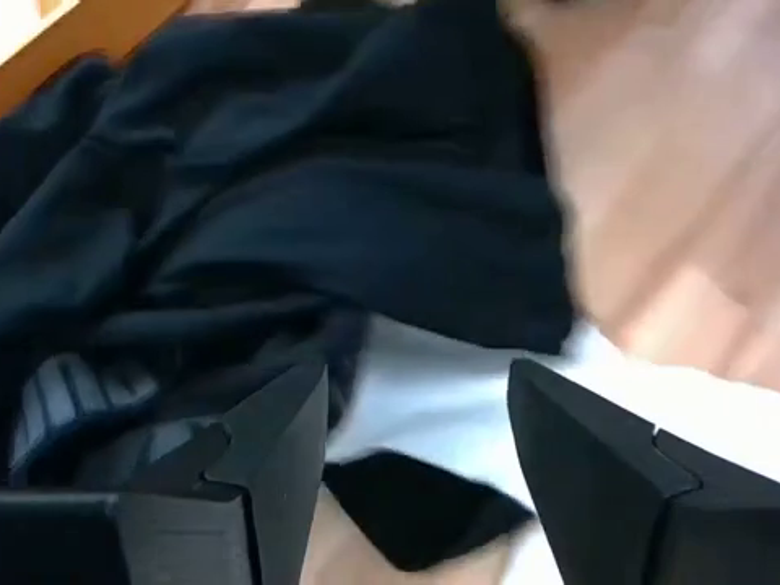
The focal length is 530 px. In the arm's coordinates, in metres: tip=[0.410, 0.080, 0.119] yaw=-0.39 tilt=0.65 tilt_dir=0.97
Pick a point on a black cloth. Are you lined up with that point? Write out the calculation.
Black cloth: at (254, 195)
Going straight down, the gripper lands at: (366, 413)
Offset right in the picture ≈ -0.039 m
Offset up in the picture ≈ 0.062 m
Picture right, in the arm's axes = (cos(yaw), sin(yaw)) = (cos(-0.39), sin(-0.39)) = (0.925, -0.380)
Picture up, in the arm's axes = (-sin(yaw), cos(yaw)) = (0.380, 0.925)
Move = offset right × picture right + offset up × picture up = -0.039 × (0.925, -0.380) + 0.062 × (0.380, 0.925) = (-0.013, 0.072) m
Goal = tip + move = (0.410, 0.080) + (-0.013, 0.072) = (0.397, 0.152) m
Length of the move = √((-0.013)² + 0.072²) = 0.073 m
Lined up (within 0.02 m)? 0.073 ≥ 0.02, so no
